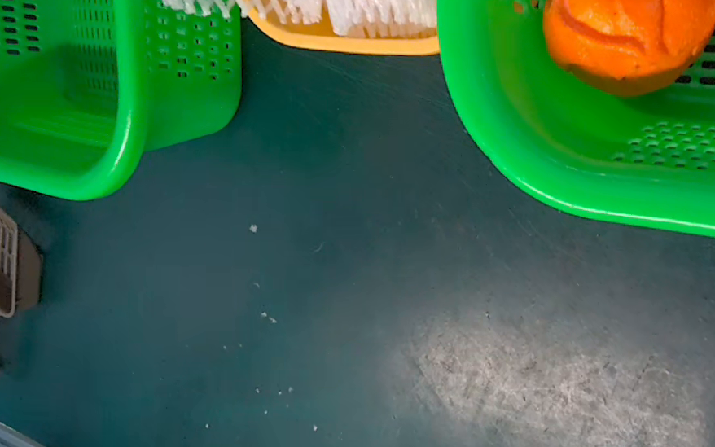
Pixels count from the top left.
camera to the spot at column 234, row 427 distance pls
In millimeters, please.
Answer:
475 millimeters
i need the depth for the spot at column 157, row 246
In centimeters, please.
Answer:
50.4 centimeters
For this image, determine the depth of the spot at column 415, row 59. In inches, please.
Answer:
12.9 inches
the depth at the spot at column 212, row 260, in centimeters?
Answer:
46.3 centimeters
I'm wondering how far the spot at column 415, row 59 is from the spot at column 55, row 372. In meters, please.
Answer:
0.492 meters
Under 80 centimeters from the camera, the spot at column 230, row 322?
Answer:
yes
